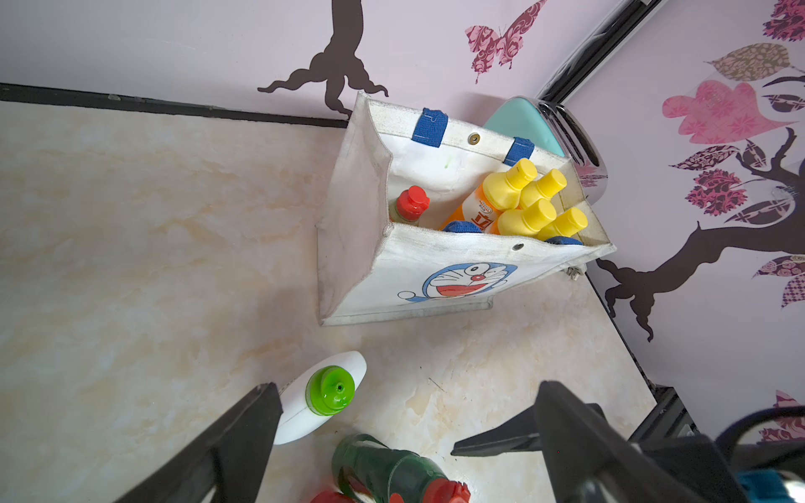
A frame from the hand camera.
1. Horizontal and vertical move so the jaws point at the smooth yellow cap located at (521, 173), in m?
0.139 meters right; 0.003 meters up.
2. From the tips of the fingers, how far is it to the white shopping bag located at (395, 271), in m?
0.182 meters.
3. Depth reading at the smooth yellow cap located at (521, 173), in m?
0.337 meters.
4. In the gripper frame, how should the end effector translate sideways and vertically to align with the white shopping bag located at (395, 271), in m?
0.009 meters left; 0.061 meters down.
